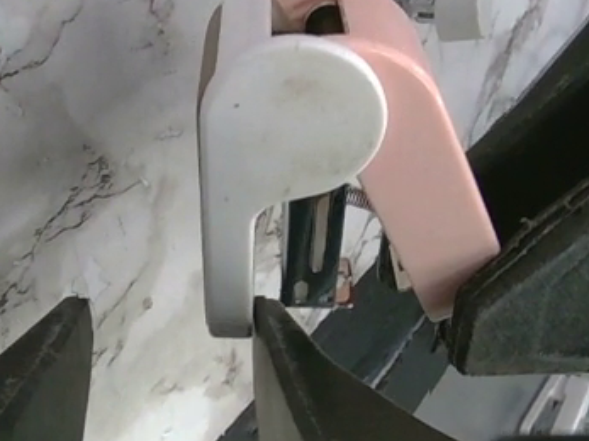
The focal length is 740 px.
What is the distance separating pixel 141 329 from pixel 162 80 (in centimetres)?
7.0

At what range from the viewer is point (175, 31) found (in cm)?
19.2

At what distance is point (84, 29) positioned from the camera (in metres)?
0.165

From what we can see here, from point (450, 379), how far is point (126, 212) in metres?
0.324

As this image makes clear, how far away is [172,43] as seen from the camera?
19.2 centimetres

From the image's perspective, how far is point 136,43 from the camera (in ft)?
0.591

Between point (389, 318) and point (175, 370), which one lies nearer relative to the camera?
point (175, 370)

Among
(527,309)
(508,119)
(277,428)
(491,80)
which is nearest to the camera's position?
(277,428)

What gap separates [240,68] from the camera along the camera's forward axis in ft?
0.317

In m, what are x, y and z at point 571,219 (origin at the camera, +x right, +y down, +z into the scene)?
(0.042, 0.000, 0.120)

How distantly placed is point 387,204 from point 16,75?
0.285ft

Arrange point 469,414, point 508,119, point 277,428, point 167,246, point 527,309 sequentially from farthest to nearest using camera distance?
point 469,414 → point 167,246 → point 508,119 → point 527,309 → point 277,428

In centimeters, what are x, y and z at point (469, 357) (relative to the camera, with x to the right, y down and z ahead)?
(2.7, 2.2, 12.1)

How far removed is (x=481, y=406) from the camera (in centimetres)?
54.6

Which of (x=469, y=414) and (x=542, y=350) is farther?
(x=469, y=414)

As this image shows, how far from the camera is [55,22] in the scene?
15.7cm

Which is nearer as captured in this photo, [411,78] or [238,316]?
[411,78]

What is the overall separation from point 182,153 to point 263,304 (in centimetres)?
8.0

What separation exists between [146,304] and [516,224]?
103mm

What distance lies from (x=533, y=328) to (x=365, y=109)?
48 millimetres

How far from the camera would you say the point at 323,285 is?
13.8 cm

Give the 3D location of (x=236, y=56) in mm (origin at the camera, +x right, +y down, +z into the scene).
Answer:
(-8, -22, 97)

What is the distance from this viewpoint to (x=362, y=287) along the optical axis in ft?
1.078
